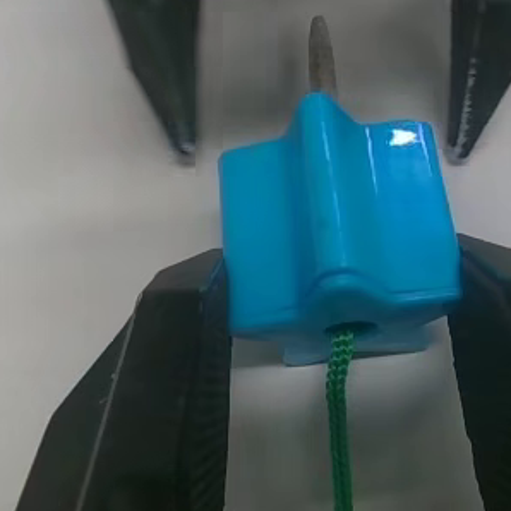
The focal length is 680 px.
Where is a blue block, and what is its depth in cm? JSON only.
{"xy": [333, 222], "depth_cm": 8.1}
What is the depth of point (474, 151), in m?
0.119
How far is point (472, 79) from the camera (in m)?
0.107
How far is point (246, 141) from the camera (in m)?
0.123
